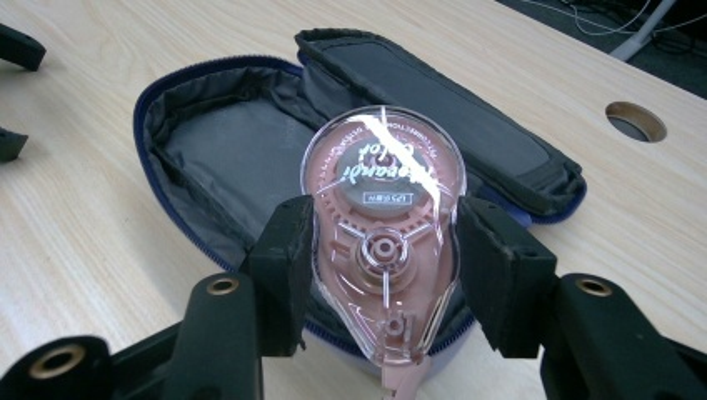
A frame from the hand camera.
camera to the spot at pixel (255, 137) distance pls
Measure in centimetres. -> 24.7
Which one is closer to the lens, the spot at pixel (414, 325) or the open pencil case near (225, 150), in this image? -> spot at pixel (414, 325)
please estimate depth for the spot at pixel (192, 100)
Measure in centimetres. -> 24.0
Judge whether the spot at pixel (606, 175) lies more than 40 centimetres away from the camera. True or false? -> false
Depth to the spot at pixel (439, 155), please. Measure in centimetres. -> 10.2
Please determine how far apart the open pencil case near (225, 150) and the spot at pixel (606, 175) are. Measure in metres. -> 0.275
